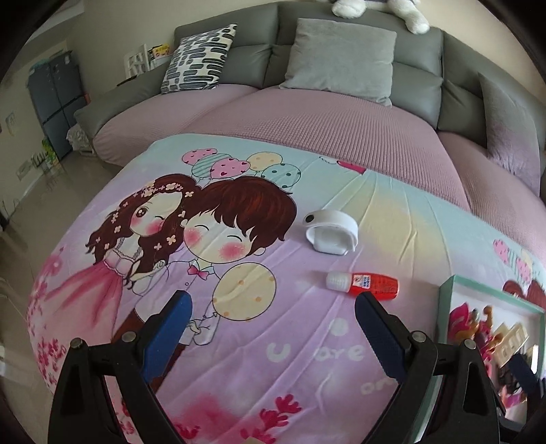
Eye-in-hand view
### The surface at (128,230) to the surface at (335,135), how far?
0.43 m

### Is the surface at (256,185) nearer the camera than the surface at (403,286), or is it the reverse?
the surface at (403,286)

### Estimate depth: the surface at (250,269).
0.22 m

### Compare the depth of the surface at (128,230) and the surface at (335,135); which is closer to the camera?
the surface at (128,230)

